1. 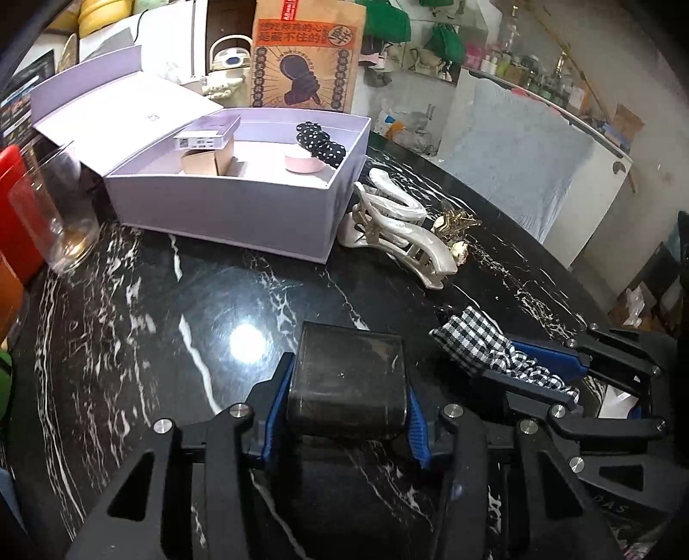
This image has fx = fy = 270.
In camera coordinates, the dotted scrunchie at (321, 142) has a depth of 0.235m.
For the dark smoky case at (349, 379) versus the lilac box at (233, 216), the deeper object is the lilac box.
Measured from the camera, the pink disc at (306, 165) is 0.255m away.
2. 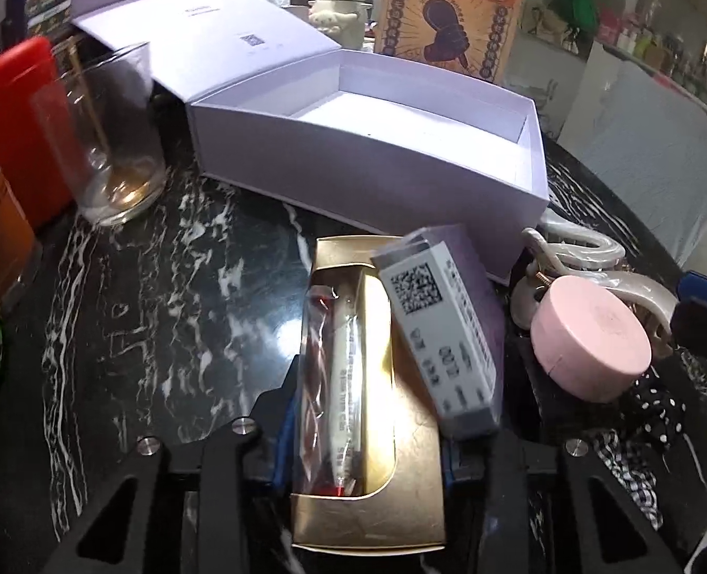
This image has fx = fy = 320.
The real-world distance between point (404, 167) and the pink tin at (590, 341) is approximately 0.111m.
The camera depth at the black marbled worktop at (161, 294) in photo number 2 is 0.146m.
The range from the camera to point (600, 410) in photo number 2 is 0.083m.
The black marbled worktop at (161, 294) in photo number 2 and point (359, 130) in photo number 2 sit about 0.212m from each other.
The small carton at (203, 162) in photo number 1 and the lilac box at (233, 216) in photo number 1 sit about 0.095m from each other.
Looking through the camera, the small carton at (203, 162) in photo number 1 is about 0.203m away.
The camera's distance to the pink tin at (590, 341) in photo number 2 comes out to 0.078m.
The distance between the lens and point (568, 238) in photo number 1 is 1.053m.
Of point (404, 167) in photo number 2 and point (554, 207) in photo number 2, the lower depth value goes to point (404, 167) in photo number 2.
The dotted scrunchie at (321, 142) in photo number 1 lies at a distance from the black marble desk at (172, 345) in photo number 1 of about 0.223m.
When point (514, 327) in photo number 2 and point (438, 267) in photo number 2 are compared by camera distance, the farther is point (514, 327) in photo number 2.
